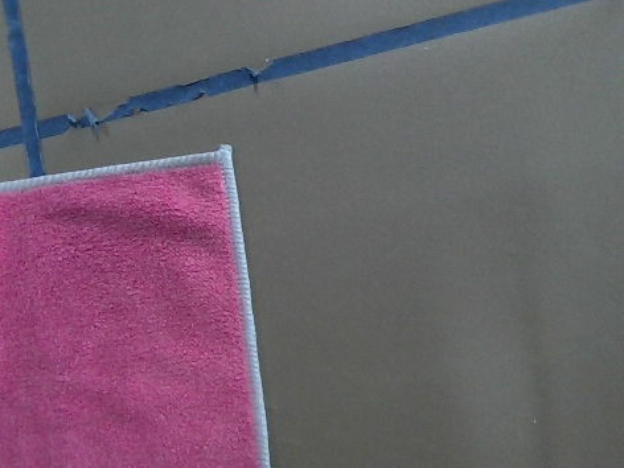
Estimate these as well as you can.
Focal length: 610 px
true distance the spot at pixel (307, 410) to the spot at pixel (49, 107) = 21.4 centimeters
the spot at pixel (439, 372) camera range = 29.2 centimeters
depth reading for the spot at pixel (422, 466) = 29.0 centimeters
